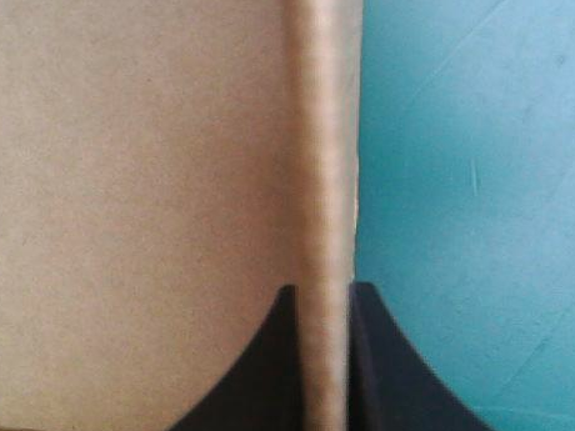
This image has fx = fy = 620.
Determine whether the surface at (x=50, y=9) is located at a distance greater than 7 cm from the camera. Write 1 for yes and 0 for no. 1
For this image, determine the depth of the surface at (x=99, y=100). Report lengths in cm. 16.2 cm
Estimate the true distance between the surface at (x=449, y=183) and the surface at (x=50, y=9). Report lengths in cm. 11.2 cm
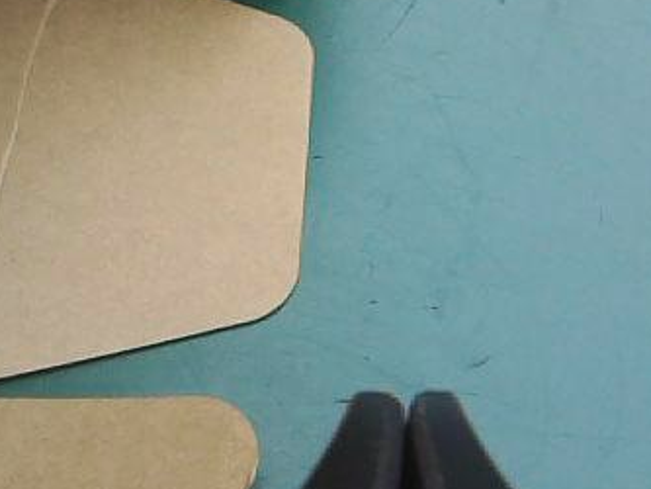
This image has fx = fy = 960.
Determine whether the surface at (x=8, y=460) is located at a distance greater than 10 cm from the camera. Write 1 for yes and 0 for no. 1
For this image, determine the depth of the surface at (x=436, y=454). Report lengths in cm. 10.1 cm
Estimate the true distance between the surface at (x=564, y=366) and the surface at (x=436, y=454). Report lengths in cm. 21.5 cm
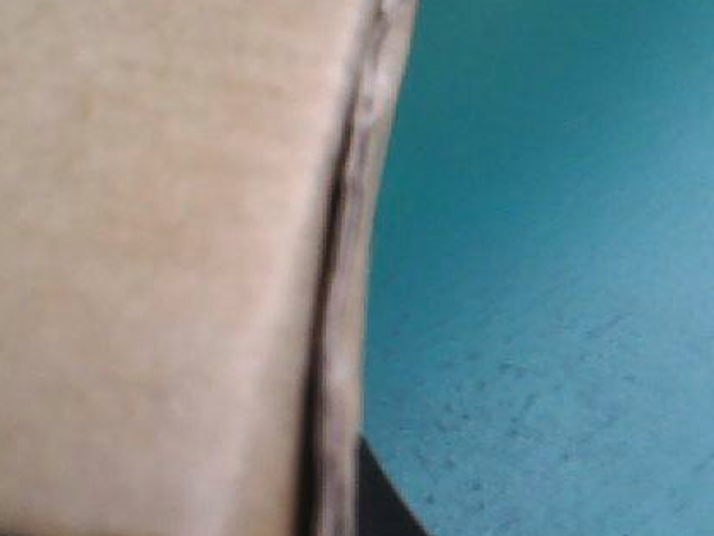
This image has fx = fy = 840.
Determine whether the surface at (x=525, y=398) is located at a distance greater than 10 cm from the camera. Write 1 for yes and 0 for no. 1
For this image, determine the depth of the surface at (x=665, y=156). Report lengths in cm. 30.7 cm
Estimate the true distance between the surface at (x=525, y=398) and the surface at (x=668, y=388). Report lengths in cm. 4.3 cm
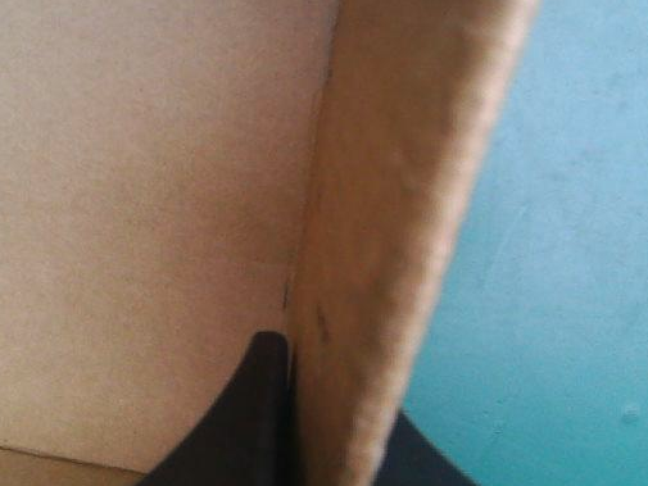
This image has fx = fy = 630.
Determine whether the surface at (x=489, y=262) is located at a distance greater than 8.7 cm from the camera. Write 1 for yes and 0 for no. 1
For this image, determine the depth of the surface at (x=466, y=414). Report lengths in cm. 17.8 cm
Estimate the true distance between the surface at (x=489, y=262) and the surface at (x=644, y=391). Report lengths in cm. 5.6 cm
